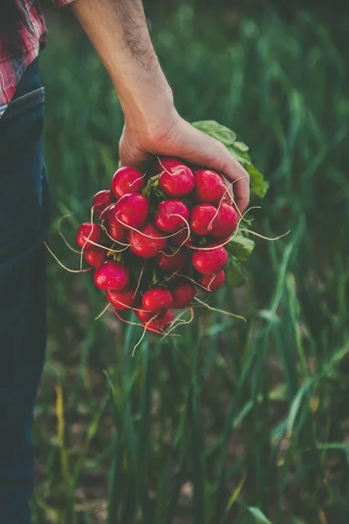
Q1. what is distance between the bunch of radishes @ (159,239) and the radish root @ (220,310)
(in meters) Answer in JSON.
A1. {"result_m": 0.158}

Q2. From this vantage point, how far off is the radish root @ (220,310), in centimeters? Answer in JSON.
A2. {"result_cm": 109.8}

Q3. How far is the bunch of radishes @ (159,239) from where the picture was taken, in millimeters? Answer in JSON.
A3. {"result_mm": 982}

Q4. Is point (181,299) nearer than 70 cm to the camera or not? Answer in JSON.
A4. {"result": false}

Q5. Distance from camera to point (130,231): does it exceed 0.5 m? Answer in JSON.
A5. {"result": true}

